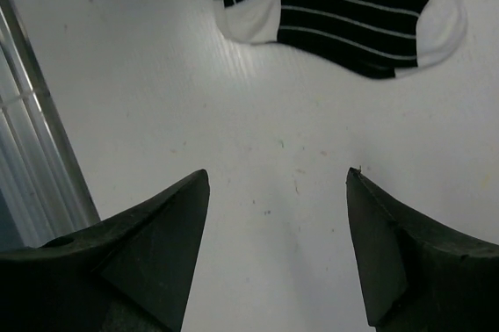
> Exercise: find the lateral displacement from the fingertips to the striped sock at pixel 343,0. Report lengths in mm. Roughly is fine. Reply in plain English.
Looks like 48mm right.
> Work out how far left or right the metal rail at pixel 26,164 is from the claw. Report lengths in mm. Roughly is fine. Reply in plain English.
Roughly 277mm left.
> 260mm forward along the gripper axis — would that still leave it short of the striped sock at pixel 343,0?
no
